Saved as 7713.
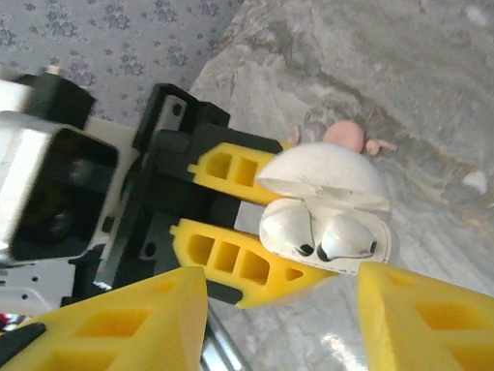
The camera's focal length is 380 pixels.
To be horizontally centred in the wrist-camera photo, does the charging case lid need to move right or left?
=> left
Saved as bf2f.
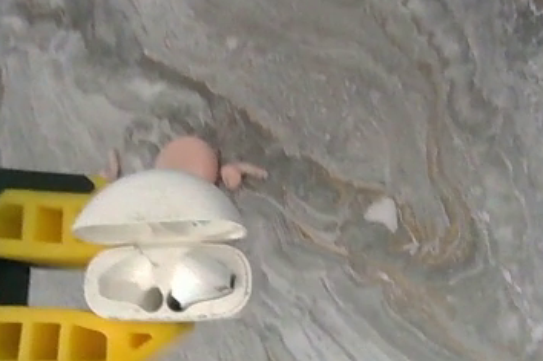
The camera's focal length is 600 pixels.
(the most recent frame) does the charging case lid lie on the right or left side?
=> left
